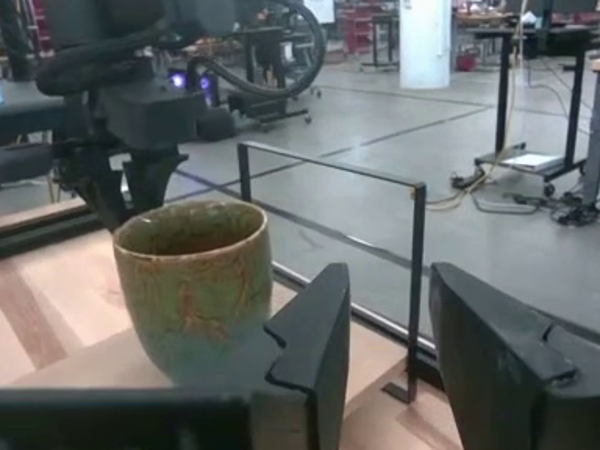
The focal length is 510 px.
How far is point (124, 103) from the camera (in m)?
0.345
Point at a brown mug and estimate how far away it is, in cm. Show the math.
Position in the image: (211, 286)
Edge pixels: (127, 305), (270, 273)
Size in the image = √((270 - 127)² + (305 - 273)²) = 147 px
Physical size ≈ 9.5 cm
Depth = focal length · physical size / size in the image = 510 · 9.5 / 147 = 33.0 cm
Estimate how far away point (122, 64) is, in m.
0.357
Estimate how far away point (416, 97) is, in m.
5.425
